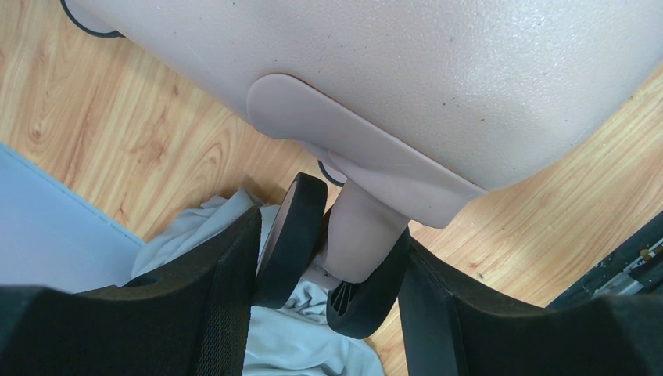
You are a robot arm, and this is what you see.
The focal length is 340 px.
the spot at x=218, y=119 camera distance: 34.0 cm
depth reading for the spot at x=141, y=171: 36.9 cm
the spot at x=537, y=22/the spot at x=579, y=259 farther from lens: the spot at x=579, y=259
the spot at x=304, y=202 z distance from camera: 11.8 cm
